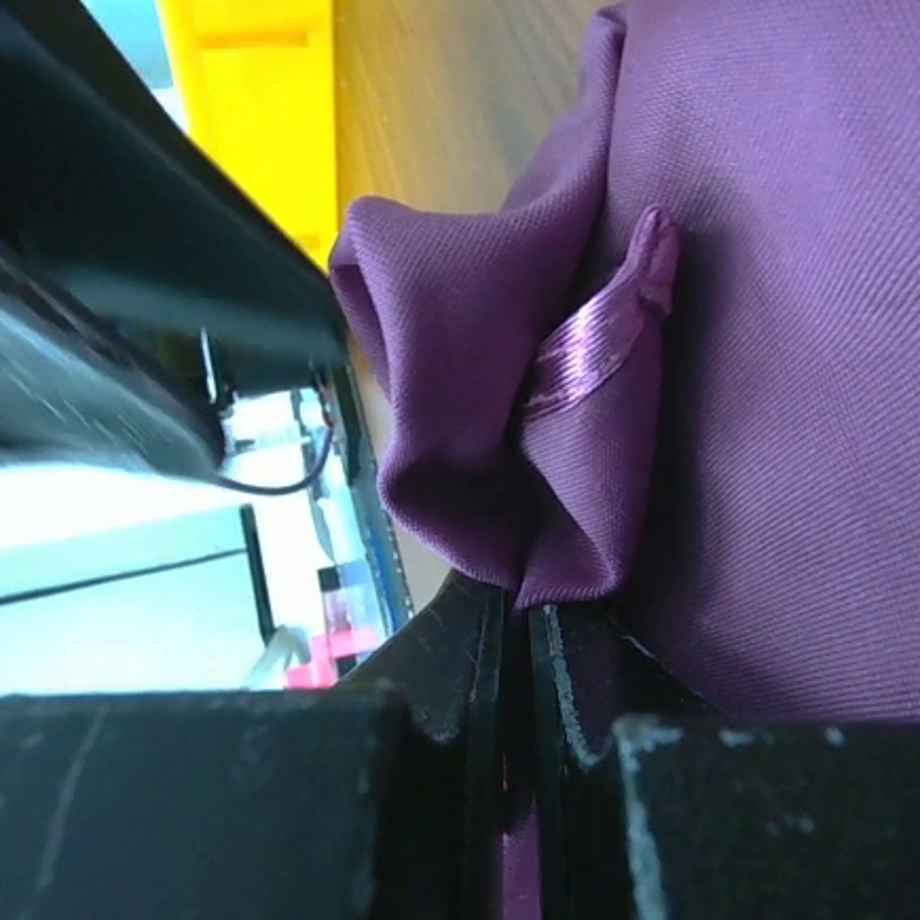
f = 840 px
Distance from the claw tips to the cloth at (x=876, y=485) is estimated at 83 millimeters.
